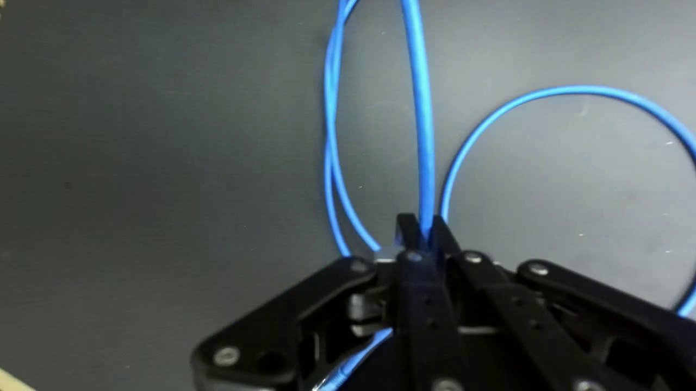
Prompt: How far off is the spot at pixel x=141, y=134 from whoever took this picture? (Unit: millimetres) A rough figure will do. Leave out the unit.
Response: 367

Prompt: From this vantage point, how far off is the spot at pixel x=115, y=159? (Unit: millimetres) A rough figure will do. Leave out the unit.
Response: 372

Prompt: How far does the camera sit from the spot at pixel x=262, y=266? (Unit: millimetres) A rough figure will do. Leave out the unit.
Response: 360

Prompt: How far would I have to move to get from the spot at pixel x=141, y=134 to the spot at pixel x=115, y=159 in a straight line? (Unit: millimetres) A rough figure will do. Leave out the unit.
Response: 35

Prompt: How far does the camera sit from the spot at pixel x=321, y=58? (Unit: millimetres) A rough figure will do. Leave out the unit.
Response: 340

